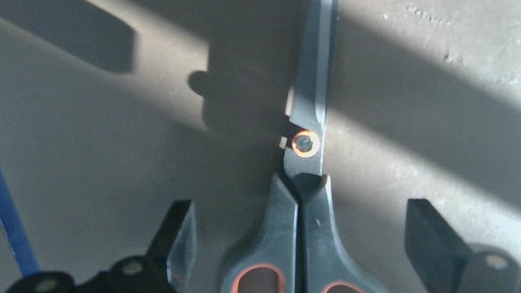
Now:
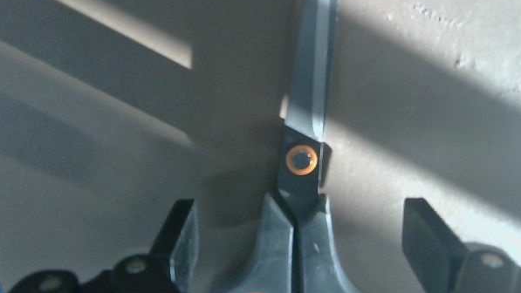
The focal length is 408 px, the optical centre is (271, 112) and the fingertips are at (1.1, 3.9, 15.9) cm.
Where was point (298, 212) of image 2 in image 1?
[302, 190]
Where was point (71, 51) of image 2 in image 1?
[102, 46]
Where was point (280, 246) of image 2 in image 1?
[286, 221]
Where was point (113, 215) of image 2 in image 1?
[137, 193]
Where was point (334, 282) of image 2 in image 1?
[334, 255]
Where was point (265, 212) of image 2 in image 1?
[273, 190]
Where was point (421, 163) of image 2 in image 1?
[414, 149]
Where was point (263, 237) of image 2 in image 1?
[271, 212]
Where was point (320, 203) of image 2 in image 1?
[322, 183]
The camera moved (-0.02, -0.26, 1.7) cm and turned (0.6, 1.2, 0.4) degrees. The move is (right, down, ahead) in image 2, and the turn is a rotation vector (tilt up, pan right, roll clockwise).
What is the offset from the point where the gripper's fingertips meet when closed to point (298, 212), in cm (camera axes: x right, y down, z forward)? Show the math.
In image 1: (302, 190)
Lens distortion: small
With the camera's turn undone = (302, 190) rotated by (-0.6, -1.2, -0.4) degrees = (294, 194)
Parallax in y = 194 - 212 = -18 px
Pixels from centre = 194 - 112 = 82 px
Depth = (focal length * move down - pixels from centre * move ahead) / parallax = (408 * (-0.26) - 82 * 1.7) / (-18) = (-106.08 - 139.4) / (-18) = -245.48 / (-18) = 13.6 cm
Right of the camera = (x - centre x) * depth / focal length = (298 - 271) * 13.6 / 408 = 0.9 cm
Down from the camera = (y - centre y) * depth / focal length = (212 - 112) * 13.6 / 408 = 3.3 cm
From the fingertips = (right, down, depth) - fingertips = (0.9, 3.3, 13.6) - (1.1, 3.9, 15.9) = (-0.2, -0.6, -2.3) cm
Is that point where the fingertips would close? yes
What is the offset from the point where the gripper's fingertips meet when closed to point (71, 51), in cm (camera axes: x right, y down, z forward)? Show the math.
In image 1: (102, 46)
Lens distortion: small
With the camera's turn undone = (102, 46) rotated by (-0.6, -1.2, -0.4) degrees = (92, 51)
Parallax in x = 92 - 71 = 21 px
Pixels from centre = 92 - 271 = -179 px
Depth = (focal length * move right - pixels from centre * move ahead) / parallax = (408 * (-0.02) - (-179) * 1.7) / 21 = (-8.16 - (-304.3)) / 21 = 296.14 / 21 = 14.1 cm
Right of the camera = (x - centre x) * depth / focal length = (71 - 271) * 14.1 / 408 = -6.9 cm
Down from the camera = (y - centre y) * depth / focal length = (51 - 112) * 14.1 / 408 = -2.1 cm
From the fingertips = (right, down, depth) - fingertips = (-6.9, -2.1, 14.1) - (1.1, 3.9, 15.9) = (-8.0, -6.0, -1.8) cm
Is that point where the fingertips would close? no
